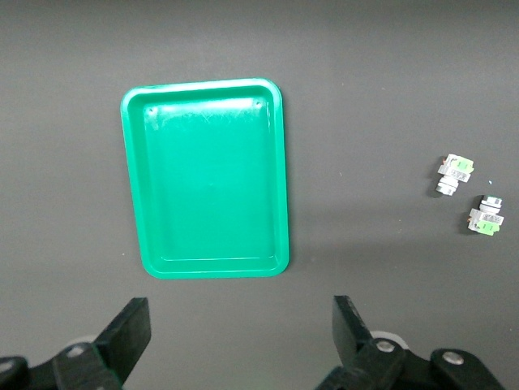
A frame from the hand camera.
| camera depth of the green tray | 54.1 cm |
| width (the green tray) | 26.4 cm |
